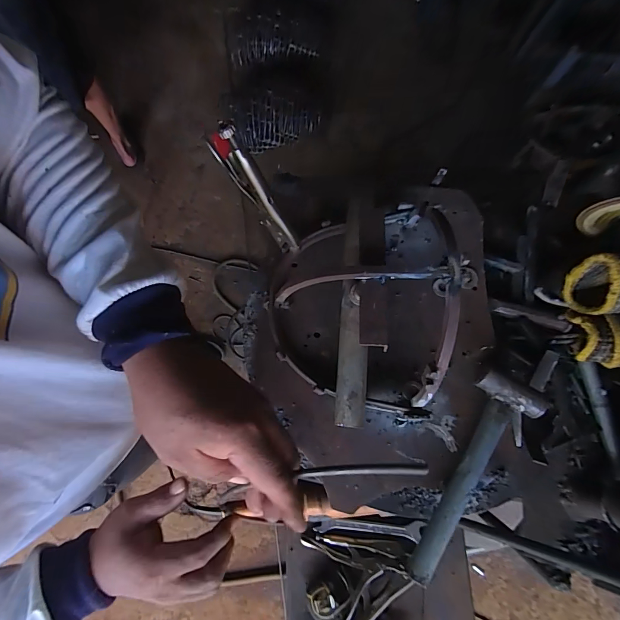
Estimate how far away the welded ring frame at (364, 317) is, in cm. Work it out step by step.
Opposite edges: (357, 206), (357, 428)
Physical span parallel to the image plane ≈ 24.8 cm
Apparent span = 428 - 206 = 222 px
Focal length ≈ 370 px
Depth = focal length * physical span / apparent span = 370 * 24.8 / 222 = 41.3 cm
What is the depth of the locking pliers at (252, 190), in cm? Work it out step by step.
Opposite edges: (220, 122), (295, 252)
Physical span parallel to the image plane ≈ 16.0 cm
Apparent span = sqrt((295 - 220)^2 + (252 - 122)^2) = 150 px
Depth = focal length * physical span / apparent span = 370 * 16.0 / 150 = 39.5 cm
